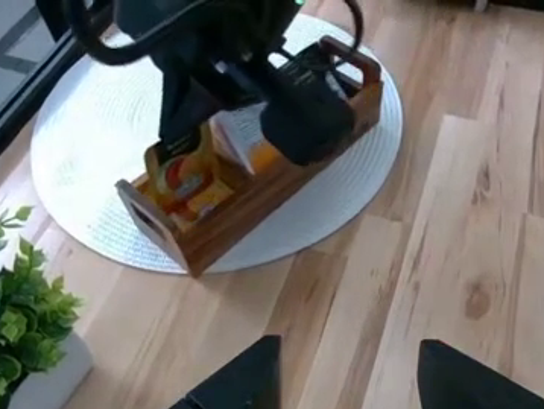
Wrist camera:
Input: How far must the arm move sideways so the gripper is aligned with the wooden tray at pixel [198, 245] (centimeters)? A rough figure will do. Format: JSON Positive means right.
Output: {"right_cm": -10}
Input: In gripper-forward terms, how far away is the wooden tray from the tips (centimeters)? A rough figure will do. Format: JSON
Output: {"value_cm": 28}
